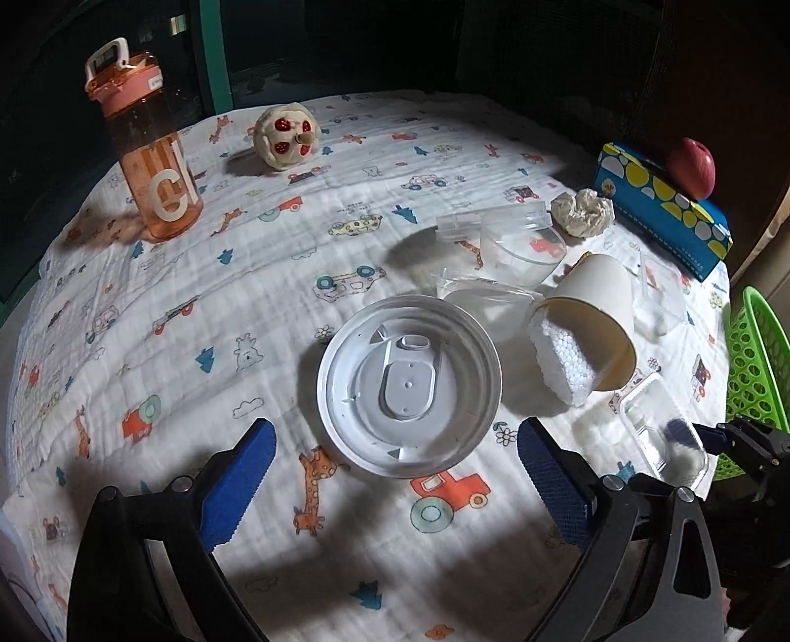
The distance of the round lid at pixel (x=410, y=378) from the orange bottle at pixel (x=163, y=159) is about 30.4 cm.
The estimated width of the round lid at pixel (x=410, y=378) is 9.8 cm.
